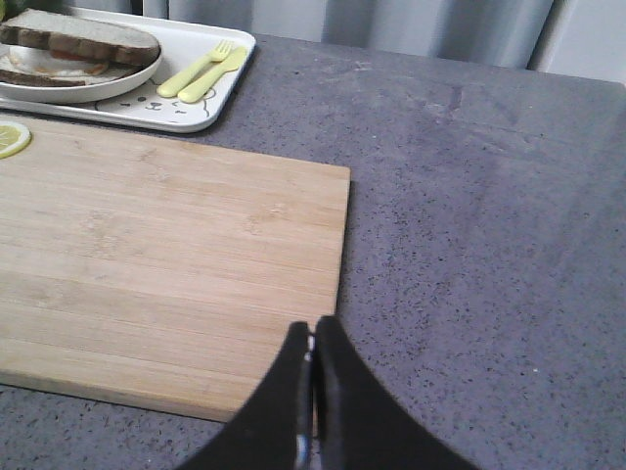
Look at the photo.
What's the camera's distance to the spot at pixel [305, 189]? Looks like 39.9 centimetres.
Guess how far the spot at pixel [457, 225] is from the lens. Estimated at 40.8 centimetres.
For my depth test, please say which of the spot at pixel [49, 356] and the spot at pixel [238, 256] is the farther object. The spot at pixel [238, 256] is deeper.
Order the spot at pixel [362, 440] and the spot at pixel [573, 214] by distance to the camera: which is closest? The spot at pixel [362, 440] is nearer.
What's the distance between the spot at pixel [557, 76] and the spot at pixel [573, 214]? Best guess: 34.1 centimetres.
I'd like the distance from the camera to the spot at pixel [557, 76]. Somewhere near 68.8 centimetres.
